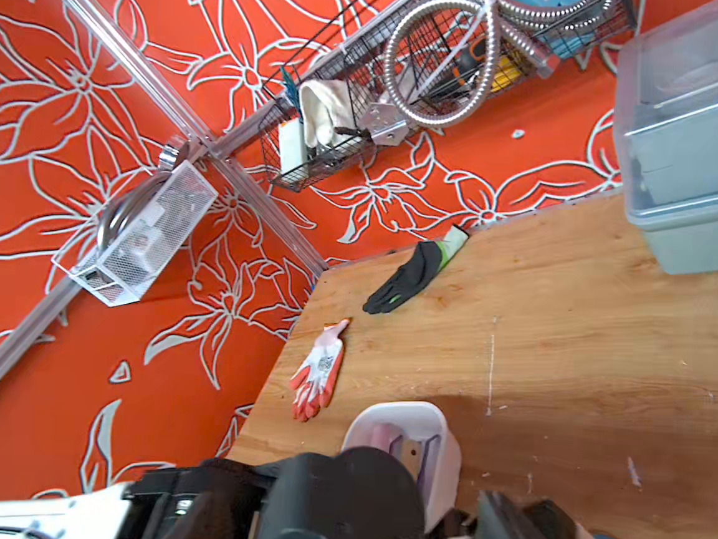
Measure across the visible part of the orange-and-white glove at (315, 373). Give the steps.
Actual span ~ 19.5 cm
Edges: (303, 421), (327, 326)
Apparent span = sqrt((327 - 303)**2 + (421 - 326)**2) = 98 px
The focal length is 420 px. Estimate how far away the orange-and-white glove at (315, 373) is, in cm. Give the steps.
Depth = focal length * actual span / apparent span = 420 * 19.5 / 98 = 83.6 cm
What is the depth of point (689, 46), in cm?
43.6
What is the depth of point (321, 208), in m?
1.000
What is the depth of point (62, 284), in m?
0.729
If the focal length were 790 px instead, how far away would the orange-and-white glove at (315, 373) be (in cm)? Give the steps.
Depth = focal length * actual span / apparent span = 790 * 19.5 / 98 = 157.2 cm
